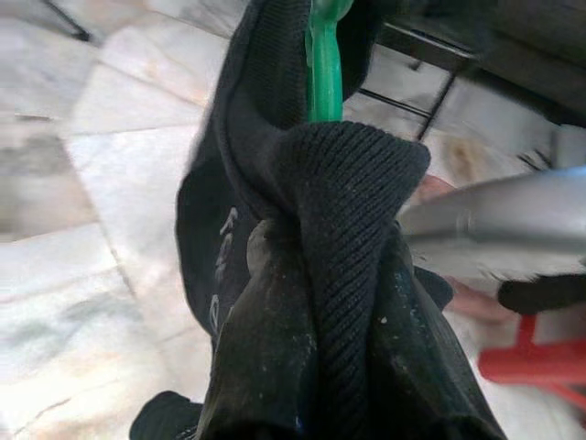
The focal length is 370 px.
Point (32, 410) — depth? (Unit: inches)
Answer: approx. 25.4 inches
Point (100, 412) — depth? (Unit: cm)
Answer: approx. 68.1 centimetres
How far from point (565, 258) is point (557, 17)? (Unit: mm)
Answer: approx. 884 millimetres
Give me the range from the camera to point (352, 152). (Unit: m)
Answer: approx. 0.060 metres
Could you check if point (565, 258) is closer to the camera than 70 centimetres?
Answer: yes
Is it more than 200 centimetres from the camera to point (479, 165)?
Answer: no
